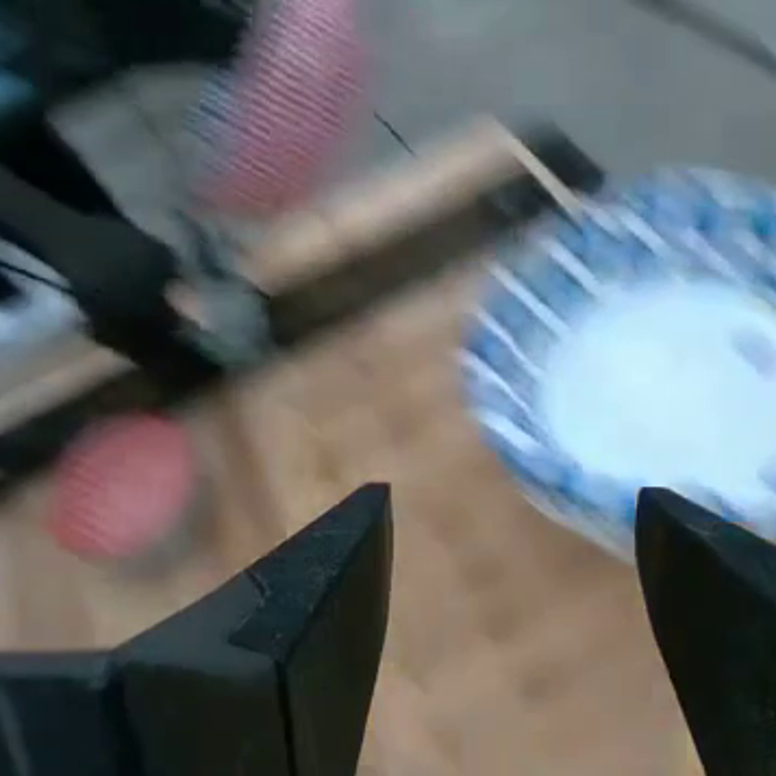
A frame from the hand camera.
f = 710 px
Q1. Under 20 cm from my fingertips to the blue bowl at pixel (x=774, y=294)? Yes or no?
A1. no

